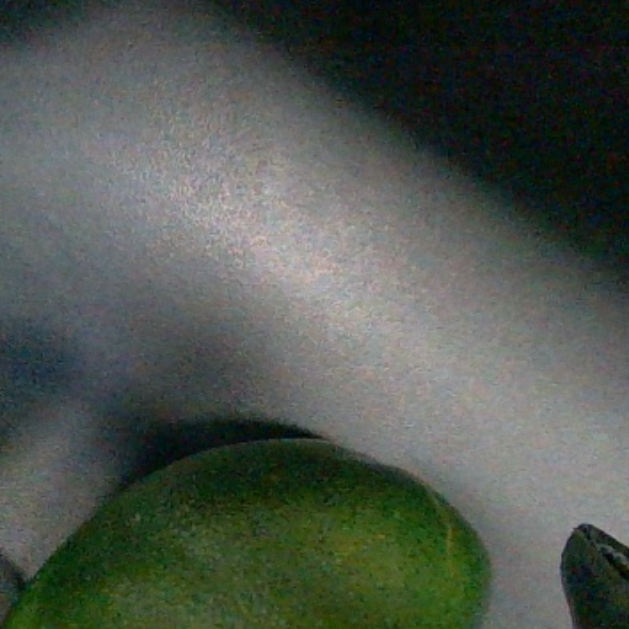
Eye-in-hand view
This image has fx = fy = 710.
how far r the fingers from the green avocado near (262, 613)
0.9 cm away.
